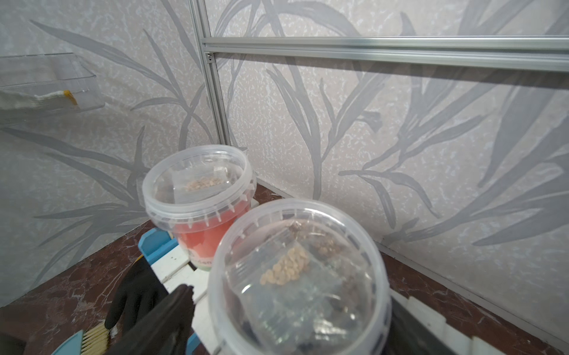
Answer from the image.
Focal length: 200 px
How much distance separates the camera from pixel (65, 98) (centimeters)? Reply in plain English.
In this image, the depth of pixel (65, 98) is roughly 35.1 cm.
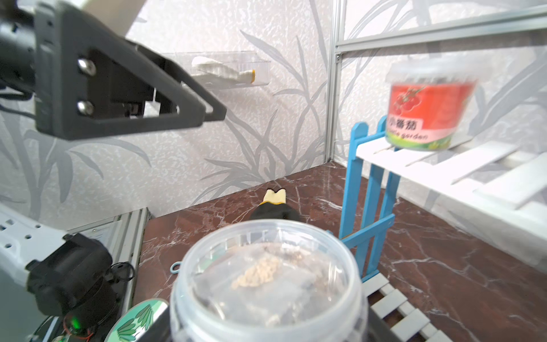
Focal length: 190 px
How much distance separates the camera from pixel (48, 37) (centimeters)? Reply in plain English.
In this image, the depth of pixel (48, 37) is roughly 9.8 cm.
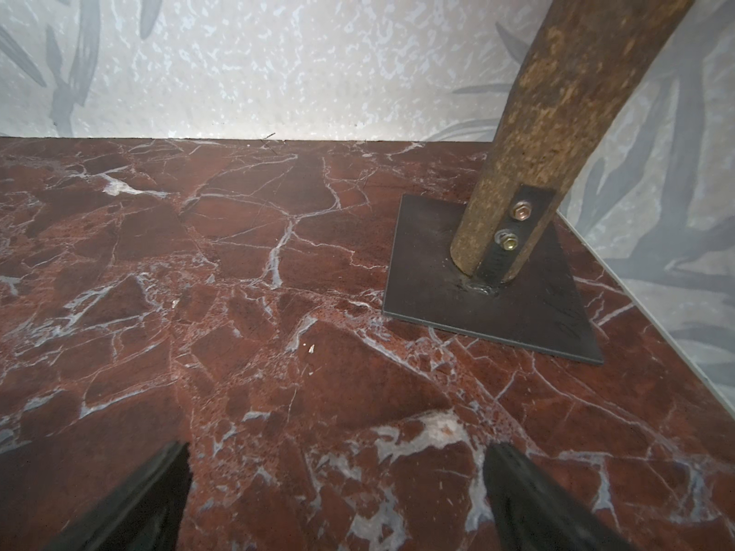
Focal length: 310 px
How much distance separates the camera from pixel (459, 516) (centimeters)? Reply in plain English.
In this image, the depth of pixel (459, 516) is roughly 15.1 cm.
